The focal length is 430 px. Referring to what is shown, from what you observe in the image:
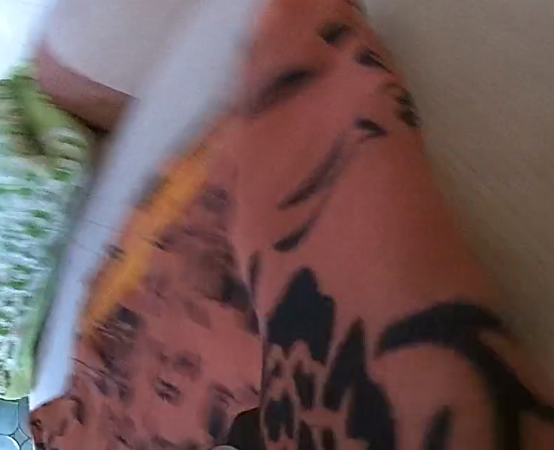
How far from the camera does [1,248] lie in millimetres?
561

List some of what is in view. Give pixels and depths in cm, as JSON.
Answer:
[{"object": "green pillow", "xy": [12, 224], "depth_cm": 55.0}]

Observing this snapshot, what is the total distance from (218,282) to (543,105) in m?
0.158

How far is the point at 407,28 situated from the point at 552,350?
0.516 ft

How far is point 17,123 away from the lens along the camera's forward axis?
1.928ft

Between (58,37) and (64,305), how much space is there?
0.400 m

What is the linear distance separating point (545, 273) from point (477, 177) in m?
0.042

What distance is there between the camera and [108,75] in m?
0.581

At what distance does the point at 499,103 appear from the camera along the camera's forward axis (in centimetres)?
13.5

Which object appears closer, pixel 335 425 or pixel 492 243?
pixel 335 425

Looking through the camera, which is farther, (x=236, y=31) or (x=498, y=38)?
(x=236, y=31)

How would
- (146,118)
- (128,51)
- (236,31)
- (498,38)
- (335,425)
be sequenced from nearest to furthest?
(335,425) < (498,38) < (236,31) < (146,118) < (128,51)

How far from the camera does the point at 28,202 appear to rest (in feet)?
1.779

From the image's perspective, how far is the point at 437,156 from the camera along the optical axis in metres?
0.151

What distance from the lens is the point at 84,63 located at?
0.566m

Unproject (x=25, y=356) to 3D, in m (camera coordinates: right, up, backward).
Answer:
(-0.450, -0.218, -0.638)

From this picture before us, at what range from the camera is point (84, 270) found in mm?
516

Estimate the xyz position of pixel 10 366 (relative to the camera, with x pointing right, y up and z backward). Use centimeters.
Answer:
(-48.1, -23.4, -62.5)
